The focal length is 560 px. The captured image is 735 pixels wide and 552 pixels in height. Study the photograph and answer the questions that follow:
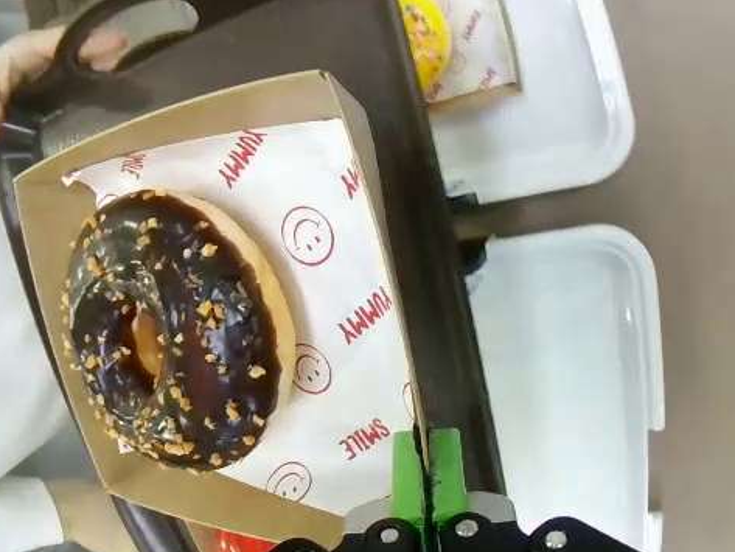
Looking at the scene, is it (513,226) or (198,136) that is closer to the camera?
(198,136)

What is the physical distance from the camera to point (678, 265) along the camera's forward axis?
0.407 metres

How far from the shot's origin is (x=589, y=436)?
1.496 ft

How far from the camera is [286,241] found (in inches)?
7.33

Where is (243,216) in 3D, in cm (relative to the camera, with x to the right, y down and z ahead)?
(-4.2, -2.0, 18.9)

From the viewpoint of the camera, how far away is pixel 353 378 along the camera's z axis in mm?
191

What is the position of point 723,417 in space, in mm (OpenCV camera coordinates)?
(320, 123, 426)

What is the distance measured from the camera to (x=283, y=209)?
0.604ft

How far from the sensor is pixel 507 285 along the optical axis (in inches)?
17.14

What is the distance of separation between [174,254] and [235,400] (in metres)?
0.051

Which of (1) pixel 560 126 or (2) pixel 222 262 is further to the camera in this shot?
(1) pixel 560 126

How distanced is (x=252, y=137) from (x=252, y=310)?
0.058m

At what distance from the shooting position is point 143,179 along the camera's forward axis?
0.677 ft

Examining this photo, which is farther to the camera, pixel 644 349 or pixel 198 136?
pixel 644 349

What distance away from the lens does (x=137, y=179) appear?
8.20 inches

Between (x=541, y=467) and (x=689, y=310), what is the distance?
191 mm

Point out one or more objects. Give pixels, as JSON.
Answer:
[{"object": "tray", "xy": [418, 234]}]

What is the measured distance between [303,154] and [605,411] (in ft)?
1.259
